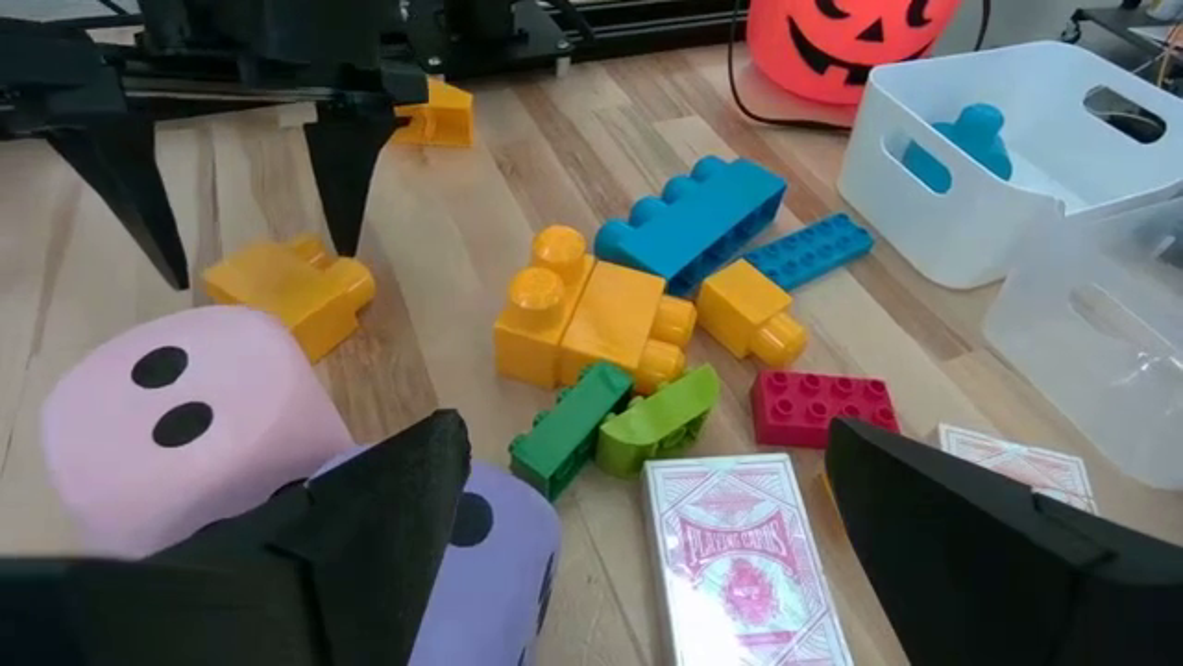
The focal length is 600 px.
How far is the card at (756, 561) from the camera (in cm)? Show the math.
Physical size: about 6.6 cm
Edge pixels: (656, 576), (817, 553)
Size in pixels = sqrt((817 - 656)^2 + (576 - 553)^2) = 163 px
Distance from the camera = focal length * physical size / size in pixels = 600 * 6.6 / 163 = 24.3 cm
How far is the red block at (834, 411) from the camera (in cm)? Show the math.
Physical size: about 6.7 cm
Edge pixels: (753, 406), (895, 416)
Size in pixels = sqrt((895 - 753)^2 + (416 - 406)^2) = 142 px
Distance from the camera = focal length * physical size / size in pixels = 600 * 6.7 / 142 = 28.3 cm
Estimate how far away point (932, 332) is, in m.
0.352
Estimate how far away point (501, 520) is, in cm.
18.0
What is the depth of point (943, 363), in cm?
33.7
